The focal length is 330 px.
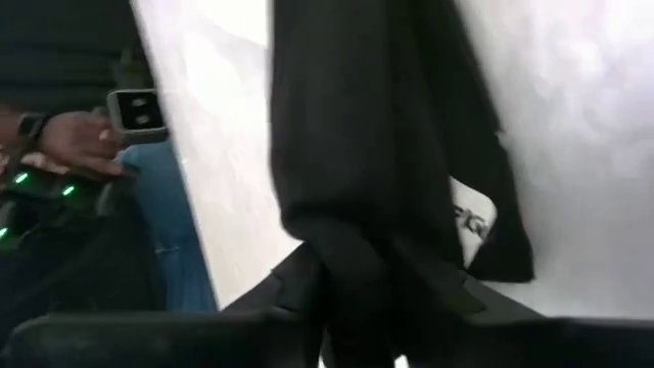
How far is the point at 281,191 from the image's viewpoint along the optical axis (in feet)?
0.379

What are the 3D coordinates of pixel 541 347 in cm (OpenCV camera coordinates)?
(2.6, 2.0, 4.0)

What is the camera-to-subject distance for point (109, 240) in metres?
0.656

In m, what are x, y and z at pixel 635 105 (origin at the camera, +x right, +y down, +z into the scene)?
(0.071, -0.018, 0.075)

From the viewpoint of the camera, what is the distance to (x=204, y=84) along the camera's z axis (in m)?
0.248

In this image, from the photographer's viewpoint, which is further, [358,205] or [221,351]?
[358,205]

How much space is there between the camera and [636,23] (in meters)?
0.074

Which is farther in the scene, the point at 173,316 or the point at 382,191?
the point at 382,191

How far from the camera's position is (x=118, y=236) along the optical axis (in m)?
0.672

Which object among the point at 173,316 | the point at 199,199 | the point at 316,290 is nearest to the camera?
the point at 173,316

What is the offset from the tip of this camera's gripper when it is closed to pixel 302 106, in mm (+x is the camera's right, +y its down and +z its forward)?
(-19, -45, 3)

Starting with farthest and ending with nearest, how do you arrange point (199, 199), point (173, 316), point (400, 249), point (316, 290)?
point (199, 199)
point (400, 249)
point (316, 290)
point (173, 316)

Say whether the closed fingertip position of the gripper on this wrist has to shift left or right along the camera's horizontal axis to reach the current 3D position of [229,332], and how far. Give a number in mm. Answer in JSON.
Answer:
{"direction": "left", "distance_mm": 21}

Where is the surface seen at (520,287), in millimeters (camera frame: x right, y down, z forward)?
(59, 31, 100)

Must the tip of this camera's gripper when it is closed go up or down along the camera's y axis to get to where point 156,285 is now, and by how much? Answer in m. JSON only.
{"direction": "down", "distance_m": 0.203}

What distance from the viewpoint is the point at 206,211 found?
285mm

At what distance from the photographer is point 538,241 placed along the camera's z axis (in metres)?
0.096

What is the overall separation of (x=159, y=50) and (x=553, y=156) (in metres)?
0.337

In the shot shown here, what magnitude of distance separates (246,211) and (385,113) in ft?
0.496

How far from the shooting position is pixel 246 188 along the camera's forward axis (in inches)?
8.80

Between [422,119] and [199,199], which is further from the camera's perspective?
[199,199]

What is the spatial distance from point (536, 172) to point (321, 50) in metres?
0.075

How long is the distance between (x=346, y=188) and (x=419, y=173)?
2.4cm

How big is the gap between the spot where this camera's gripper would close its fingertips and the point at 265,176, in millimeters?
108

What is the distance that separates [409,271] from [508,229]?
3.8cm

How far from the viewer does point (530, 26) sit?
0.089 m
